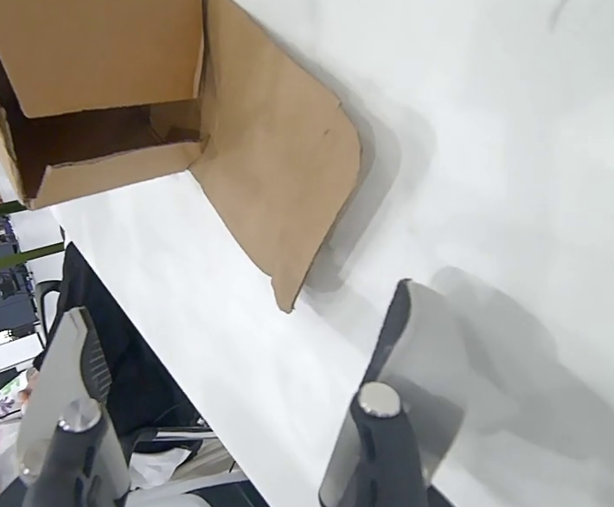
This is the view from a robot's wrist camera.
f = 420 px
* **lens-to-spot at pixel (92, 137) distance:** 6.9 inches
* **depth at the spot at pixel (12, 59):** 4.6 inches
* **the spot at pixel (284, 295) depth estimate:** 6.3 inches
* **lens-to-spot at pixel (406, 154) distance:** 4.4 inches
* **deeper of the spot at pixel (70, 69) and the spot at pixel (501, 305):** the spot at pixel (70, 69)
